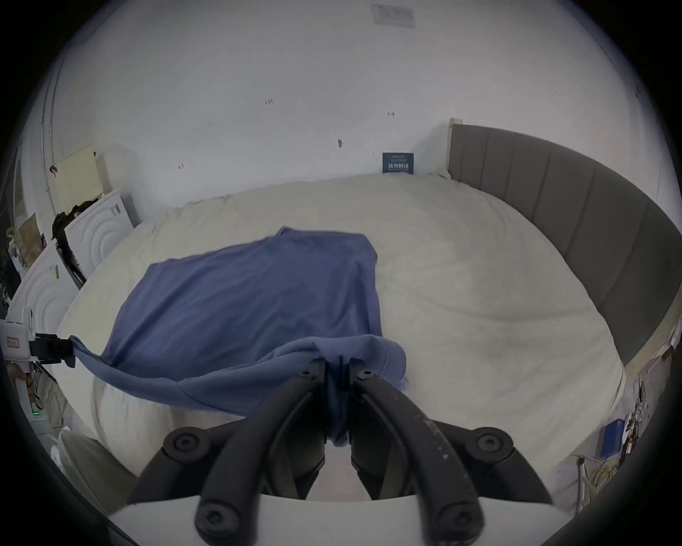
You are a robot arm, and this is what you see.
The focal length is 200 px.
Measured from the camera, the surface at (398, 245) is 42 cm away.
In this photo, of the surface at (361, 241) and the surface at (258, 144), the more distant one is the surface at (258, 144).
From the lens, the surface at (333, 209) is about 60 cm away.
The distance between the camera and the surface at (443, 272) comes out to 35 cm.
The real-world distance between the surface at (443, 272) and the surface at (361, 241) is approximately 18 cm.
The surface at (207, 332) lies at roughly 28 cm from the camera.
